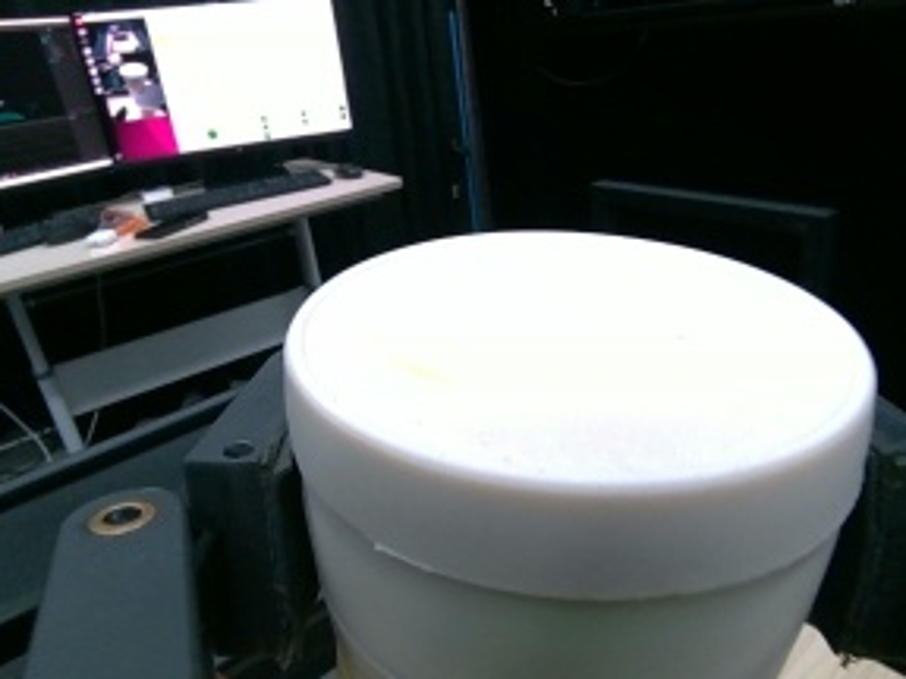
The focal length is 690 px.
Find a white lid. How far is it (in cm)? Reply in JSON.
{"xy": [583, 400], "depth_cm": 6.4}
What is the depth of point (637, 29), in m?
1.207
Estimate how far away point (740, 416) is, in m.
0.062
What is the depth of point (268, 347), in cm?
197.0
